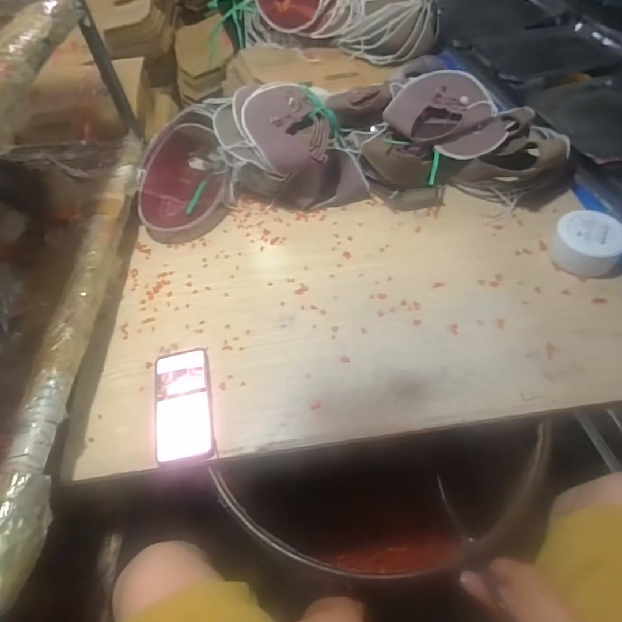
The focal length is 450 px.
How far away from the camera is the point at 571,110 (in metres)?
1.240

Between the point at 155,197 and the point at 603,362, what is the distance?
31.63 inches

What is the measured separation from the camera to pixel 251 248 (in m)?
0.814

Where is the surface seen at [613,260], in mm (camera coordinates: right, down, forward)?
(464, -77, 690)

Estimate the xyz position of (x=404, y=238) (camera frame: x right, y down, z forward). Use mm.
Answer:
(166, -129, 803)

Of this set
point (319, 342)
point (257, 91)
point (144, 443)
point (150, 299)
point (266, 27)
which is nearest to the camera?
point (144, 443)

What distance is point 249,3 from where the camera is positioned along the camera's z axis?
115.4 cm

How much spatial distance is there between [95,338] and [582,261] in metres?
0.785

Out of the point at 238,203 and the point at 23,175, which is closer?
the point at 23,175

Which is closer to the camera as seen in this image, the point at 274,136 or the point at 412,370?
the point at 412,370

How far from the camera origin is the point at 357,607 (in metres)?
0.529

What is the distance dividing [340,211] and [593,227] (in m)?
0.419

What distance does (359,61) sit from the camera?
41.86 inches

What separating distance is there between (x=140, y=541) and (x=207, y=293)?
0.451m

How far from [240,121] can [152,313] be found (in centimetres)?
38.4

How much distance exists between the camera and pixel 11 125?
0.541 meters

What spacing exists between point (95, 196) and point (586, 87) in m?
1.223

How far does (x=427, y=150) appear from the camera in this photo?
79.6cm

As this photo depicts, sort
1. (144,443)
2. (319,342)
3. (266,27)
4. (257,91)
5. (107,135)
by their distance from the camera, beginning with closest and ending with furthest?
(144,443), (319,342), (257,91), (107,135), (266,27)

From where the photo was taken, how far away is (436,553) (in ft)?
2.651

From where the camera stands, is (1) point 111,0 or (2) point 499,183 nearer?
(2) point 499,183

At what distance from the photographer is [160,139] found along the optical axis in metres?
0.891

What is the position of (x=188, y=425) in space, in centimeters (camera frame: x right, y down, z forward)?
(-17.0, 15.9, 62.2)
